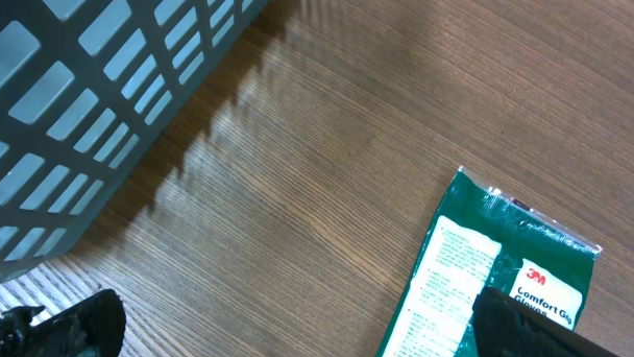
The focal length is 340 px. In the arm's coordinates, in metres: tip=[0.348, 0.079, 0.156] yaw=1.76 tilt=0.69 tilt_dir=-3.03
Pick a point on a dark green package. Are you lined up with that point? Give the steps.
Dark green package: at (495, 245)
Going straight down, the gripper lands at: (284, 282)
Error right in the picture ≈ 0.166 m
Error up in the picture ≈ 0.029 m
Picture right, in the arm's axes = (cos(yaw), sin(yaw)) = (cos(1.76), sin(1.76)) = (-0.188, 0.982)
Picture up, in the arm's axes = (-sin(yaw), cos(yaw)) = (-0.982, -0.188)
Move = error right * picture right + error up * picture up = 0.166 * (-0.188, 0.982) + 0.029 * (-0.982, -0.188) = (-0.060, 0.158) m
New position = tip + move = (0.348, 0.079) + (-0.060, 0.158) = (0.288, 0.237) m
Length of the move = sqrt((-0.060)^2 + 0.158^2) = 0.169 m
Lined up (within 0.02 m)? 0.169 >= 0.02, so no
